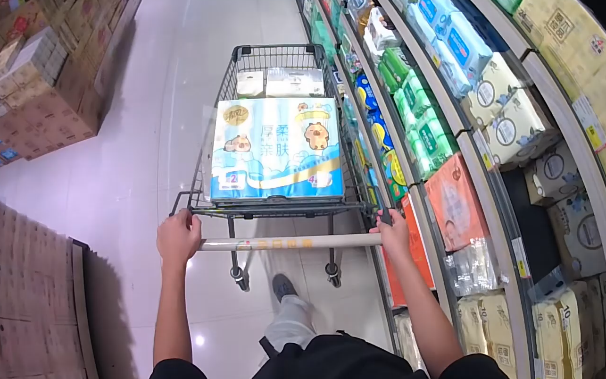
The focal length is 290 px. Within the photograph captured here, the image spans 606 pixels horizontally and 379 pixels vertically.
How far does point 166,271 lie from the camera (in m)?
0.514

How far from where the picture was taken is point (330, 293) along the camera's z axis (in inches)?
55.93

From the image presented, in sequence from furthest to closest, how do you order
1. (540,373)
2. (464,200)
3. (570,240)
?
1. (464,200)
2. (570,240)
3. (540,373)

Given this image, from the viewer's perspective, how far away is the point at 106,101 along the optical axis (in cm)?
165.4

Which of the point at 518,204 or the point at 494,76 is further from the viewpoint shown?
the point at 518,204

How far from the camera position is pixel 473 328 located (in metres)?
0.666

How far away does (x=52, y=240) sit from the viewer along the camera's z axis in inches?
41.69

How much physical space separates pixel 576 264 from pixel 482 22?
0.654m

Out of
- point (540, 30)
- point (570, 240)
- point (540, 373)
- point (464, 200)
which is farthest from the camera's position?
point (464, 200)

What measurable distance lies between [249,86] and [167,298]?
81.7 centimetres

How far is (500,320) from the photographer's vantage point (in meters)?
0.545

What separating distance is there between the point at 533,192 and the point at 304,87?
2.644 ft

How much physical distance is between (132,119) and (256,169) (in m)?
1.431

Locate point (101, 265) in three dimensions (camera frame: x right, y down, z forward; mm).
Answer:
(-1180, 422, 1353)

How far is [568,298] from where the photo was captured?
1.302 ft

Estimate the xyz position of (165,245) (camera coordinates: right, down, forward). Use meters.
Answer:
(-0.279, 0.109, 0.533)

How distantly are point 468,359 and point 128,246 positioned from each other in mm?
1634

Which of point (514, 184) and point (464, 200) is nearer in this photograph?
point (514, 184)

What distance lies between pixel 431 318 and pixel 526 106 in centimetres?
45.4

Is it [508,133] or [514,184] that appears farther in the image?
[514,184]

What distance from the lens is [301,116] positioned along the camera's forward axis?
0.821 m

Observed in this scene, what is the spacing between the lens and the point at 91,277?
4.201 ft

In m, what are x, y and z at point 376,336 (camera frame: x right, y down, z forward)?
(0.351, 0.707, 1.243)
